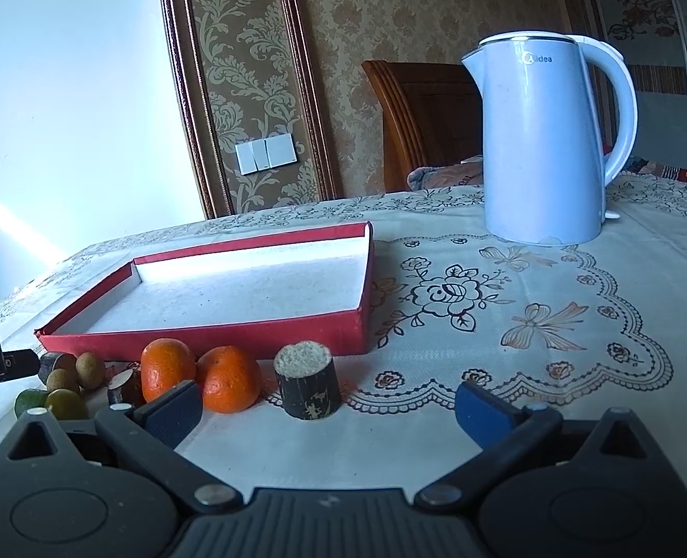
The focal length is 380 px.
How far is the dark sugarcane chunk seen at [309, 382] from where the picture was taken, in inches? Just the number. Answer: 6.6
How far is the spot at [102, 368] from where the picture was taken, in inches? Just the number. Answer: 9.0
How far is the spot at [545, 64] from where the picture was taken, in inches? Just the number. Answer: 10.4
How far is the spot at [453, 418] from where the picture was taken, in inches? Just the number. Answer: 6.4
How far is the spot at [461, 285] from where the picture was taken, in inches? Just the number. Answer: 10.9
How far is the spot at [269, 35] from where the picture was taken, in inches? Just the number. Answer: 32.9
